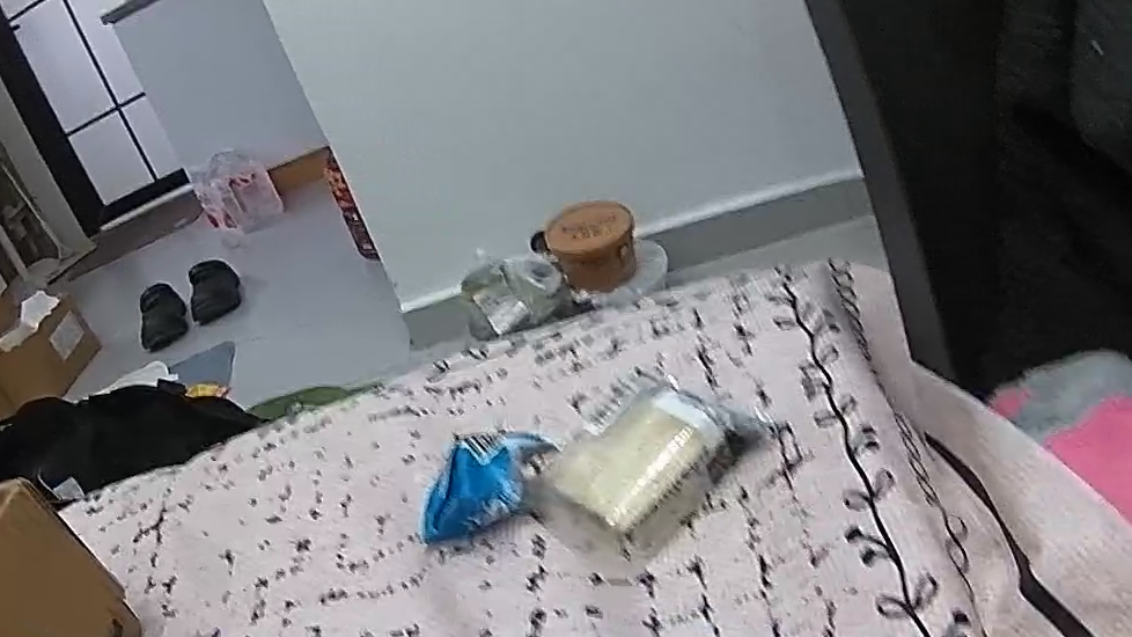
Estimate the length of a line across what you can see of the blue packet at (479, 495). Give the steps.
True size ~ 4.8 cm
Edge pixels: (459, 541), (508, 432)
Apparent size = sqrt((508 - 459)**2 + (541 - 432)**2) = 120 px
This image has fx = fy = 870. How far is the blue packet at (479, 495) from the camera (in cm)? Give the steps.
Distance = focal length * true size / apparent size = 870 * 4.8 / 120 = 34.8 cm
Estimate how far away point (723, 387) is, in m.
0.367
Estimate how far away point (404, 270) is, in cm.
149.7
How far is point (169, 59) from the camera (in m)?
2.354
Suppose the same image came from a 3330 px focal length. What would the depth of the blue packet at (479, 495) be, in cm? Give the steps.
Distance = focal length * true size / apparent size = 3330 * 4.8 / 120 = 133.2 cm
